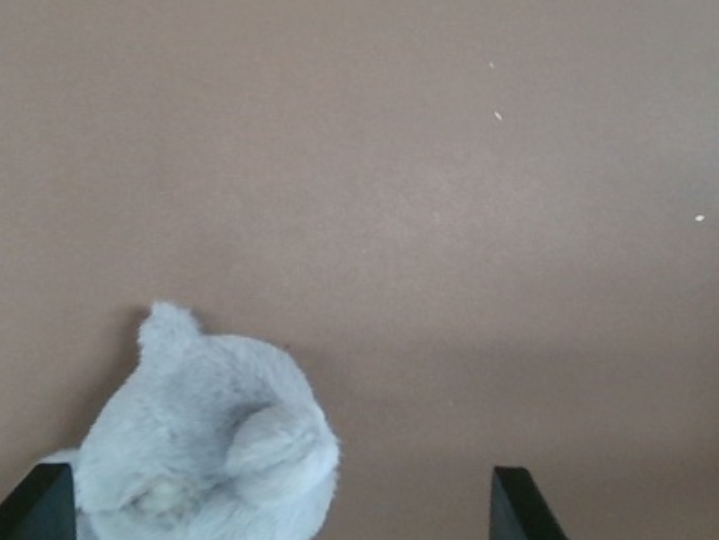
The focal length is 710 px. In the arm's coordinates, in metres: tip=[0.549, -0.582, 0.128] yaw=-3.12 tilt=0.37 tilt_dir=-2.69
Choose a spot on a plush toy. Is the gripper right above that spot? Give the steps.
Plush toy: pixel (205, 467)
Spot straight below the gripper: (227, 448)
Error right in the picture ≈ -0.007 m
Error up in the picture ≈ -0.006 m
Picture right, in the arm's axes = (cos(yaw), sin(yaw)) = (cos(-3.12), sin(-3.12)) = (-1.000, -0.022)
Picture up, in the arm's axes = (-sin(yaw), cos(yaw)) = (0.022, -1.000)
Move = error right × picture right + error up × picture up = -0.007 × (-1.000, -0.022) + (-0.006) × (0.022, -1.000) = (0.007, 0.006) m
Goal = tip + move = (0.549, -0.582) + (0.007, 0.006) = (0.556, -0.576) m
Distance to move = √(0.007² + 0.006²) = 0.009 m
Lined up (within 0.02 m)? 0.009 < 0.02, so yes
